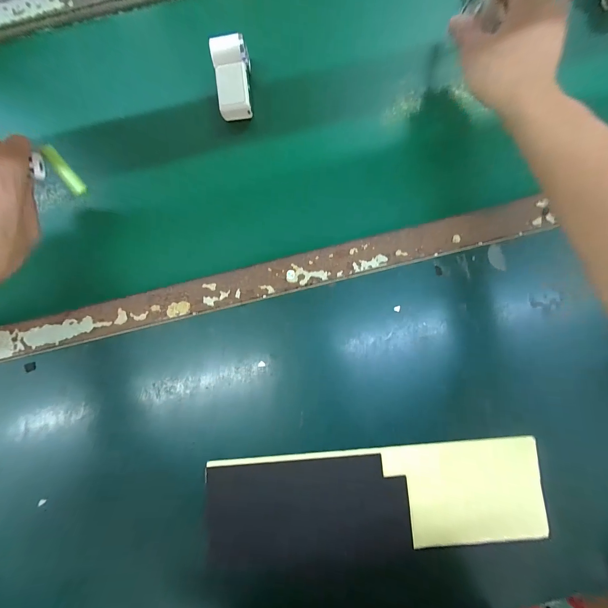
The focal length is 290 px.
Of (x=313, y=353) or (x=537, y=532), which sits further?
(x=313, y=353)

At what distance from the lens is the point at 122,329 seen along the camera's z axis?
0.359 m

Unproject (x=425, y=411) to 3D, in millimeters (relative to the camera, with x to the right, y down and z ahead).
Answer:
(231, 205, 552)

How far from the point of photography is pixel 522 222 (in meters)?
0.344

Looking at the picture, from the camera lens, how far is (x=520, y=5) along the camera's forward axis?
25.5 centimetres

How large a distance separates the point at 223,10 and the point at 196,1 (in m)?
0.037

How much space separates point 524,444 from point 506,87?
0.366 metres

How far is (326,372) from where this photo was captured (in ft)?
2.128

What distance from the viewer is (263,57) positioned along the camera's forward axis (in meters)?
0.392

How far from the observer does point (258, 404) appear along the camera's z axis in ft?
2.073

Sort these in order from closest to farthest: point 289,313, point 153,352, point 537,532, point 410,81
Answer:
1. point 537,532
2. point 410,81
3. point 153,352
4. point 289,313

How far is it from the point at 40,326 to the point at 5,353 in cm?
5.1

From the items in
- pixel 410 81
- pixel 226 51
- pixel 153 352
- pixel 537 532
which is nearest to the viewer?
pixel 537 532

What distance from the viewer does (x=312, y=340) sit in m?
0.654

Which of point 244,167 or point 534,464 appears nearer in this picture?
point 534,464

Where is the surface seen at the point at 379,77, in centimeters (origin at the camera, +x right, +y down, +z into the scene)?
(10.4, -31.2, 39.8)

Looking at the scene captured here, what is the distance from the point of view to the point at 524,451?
1.079 ft

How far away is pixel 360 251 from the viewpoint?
34.9 centimetres

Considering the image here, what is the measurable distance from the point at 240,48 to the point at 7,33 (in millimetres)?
344

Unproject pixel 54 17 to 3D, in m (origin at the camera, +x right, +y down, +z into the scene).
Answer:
(-0.343, -0.394, 0.399)

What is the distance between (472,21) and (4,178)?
47.6 cm

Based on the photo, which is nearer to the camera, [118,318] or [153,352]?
[118,318]

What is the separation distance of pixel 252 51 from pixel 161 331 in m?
0.479
